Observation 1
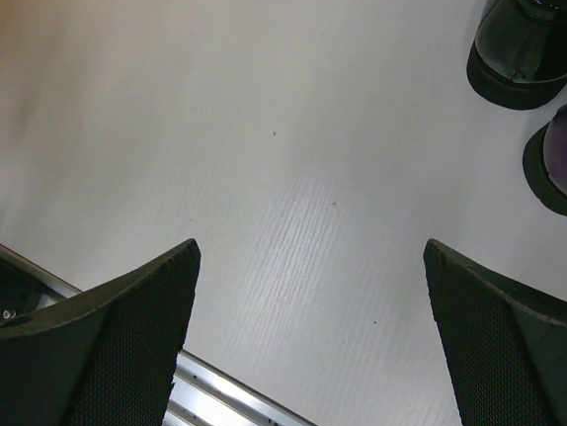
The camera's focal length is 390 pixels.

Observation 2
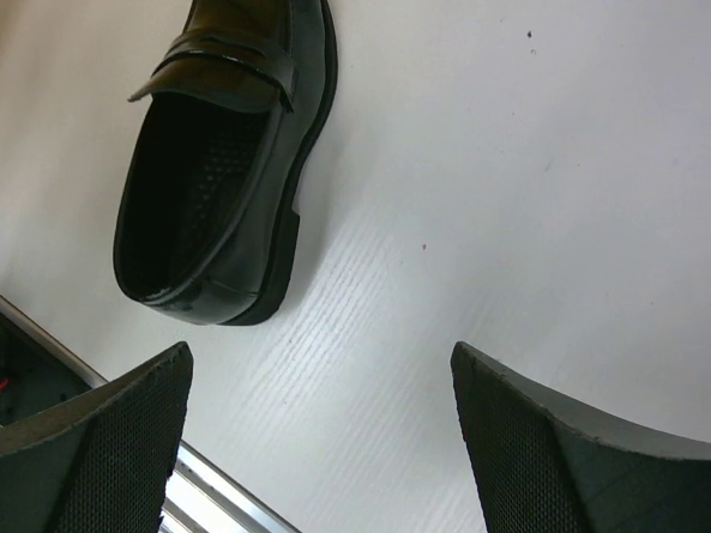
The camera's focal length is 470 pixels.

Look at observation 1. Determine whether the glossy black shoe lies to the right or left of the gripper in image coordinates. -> Right.
